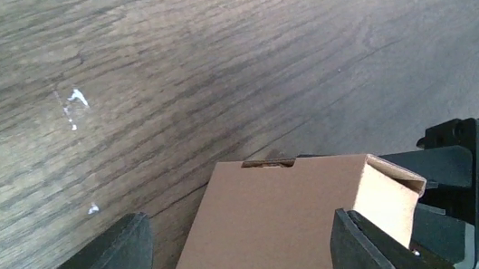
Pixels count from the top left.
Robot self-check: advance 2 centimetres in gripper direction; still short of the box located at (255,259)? Yes.
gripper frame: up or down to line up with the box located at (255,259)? Down.
